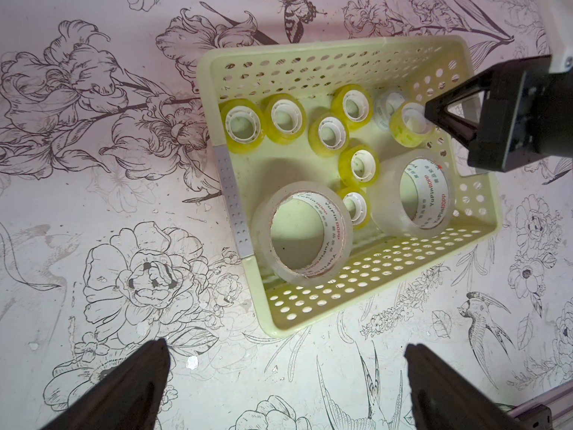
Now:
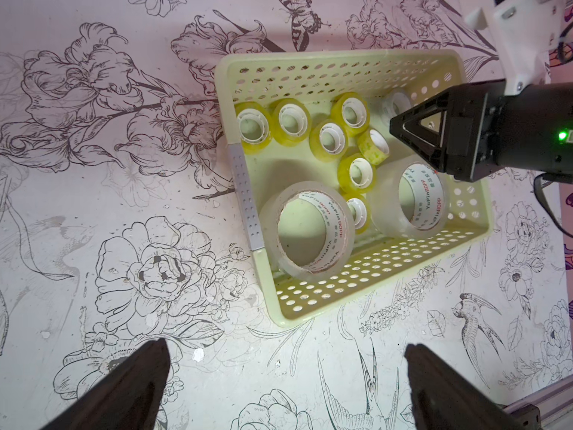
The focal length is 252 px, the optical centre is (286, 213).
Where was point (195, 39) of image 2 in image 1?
[182, 34]
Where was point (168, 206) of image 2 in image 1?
[157, 211]
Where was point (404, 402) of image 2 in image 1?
[407, 405]
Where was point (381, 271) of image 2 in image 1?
[381, 274]
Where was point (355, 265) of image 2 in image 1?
[355, 267]
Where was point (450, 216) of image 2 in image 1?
[455, 213]
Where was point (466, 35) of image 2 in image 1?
[474, 19]
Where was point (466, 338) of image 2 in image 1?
[473, 338]
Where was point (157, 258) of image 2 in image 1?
[147, 264]
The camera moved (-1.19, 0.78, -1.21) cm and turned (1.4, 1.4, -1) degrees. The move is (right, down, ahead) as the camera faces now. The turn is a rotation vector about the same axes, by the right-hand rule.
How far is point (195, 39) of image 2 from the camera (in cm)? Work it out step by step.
Same point in image 1: (182, 34)
Lens distortion: small, but non-square pixels can throw off triangulation
Estimated depth ≈ 26.6 cm
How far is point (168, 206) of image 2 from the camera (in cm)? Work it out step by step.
Same point in image 1: (157, 211)
Lens distortion: small
Without the rotation = (157, 211) rotated by (-1.4, -1.4, 1) degrees = (149, 215)
Disparity in x = 149 - 168 = -19 px
Pixels from centre = 149 - 286 = -137 px
Depth = (focal length · move right - pixels from centre · move ahead) / disparity = (252 · (-1.19) - (-137) · (-1.21)) / (-19) = (-299.88 - 165.77) / (-19) = -465.65 / (-19) = 24.5 cm
